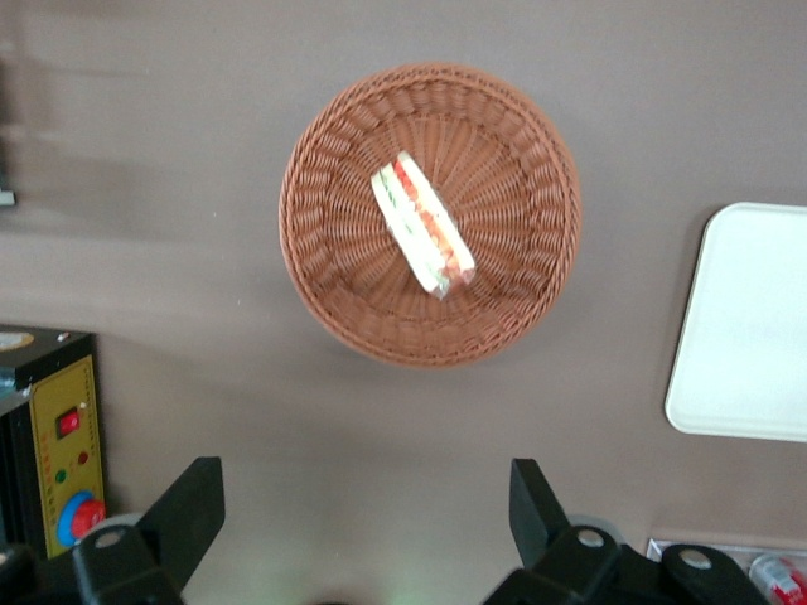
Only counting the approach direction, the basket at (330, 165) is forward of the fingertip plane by 36.2 centimetres.
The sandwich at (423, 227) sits 44.0 centimetres from the camera.
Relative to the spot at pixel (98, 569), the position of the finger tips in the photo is higher.
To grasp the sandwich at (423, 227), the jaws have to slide right.
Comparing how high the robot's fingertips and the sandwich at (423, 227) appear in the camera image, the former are lower.
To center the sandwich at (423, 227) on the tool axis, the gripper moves 2.8 centimetres to the right and 7.8 centimetres up.
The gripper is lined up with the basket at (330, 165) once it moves 6.3 centimetres to the left and 14.0 centimetres up.
